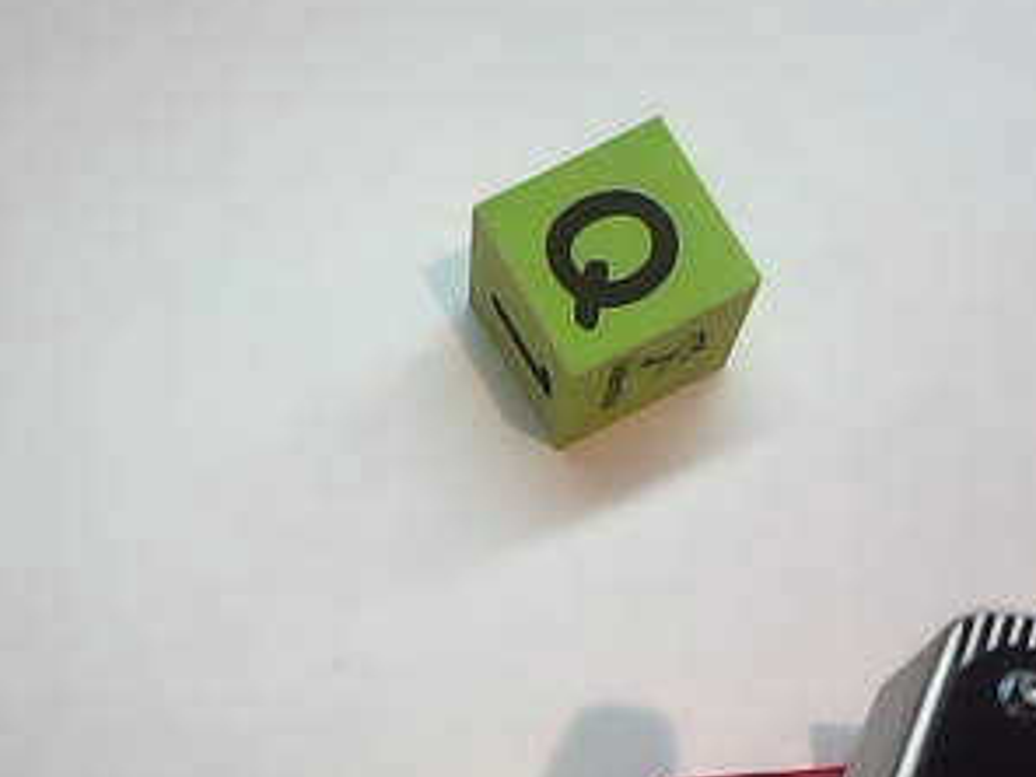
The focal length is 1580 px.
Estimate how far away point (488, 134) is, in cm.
44.1
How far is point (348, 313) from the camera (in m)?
0.427
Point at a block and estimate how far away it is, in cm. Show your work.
Location: (614, 285)
Edge pixels: (495, 339), (722, 221)
Size in pixels = sqrt((722 - 495)^2 + (339 - 221)^2) = 256 px
Physical size ≈ 6.4 cm
Depth = focal length * physical size / size in pixels = 1580 * 6.4 / 256 = 39.5 cm
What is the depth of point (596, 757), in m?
0.393
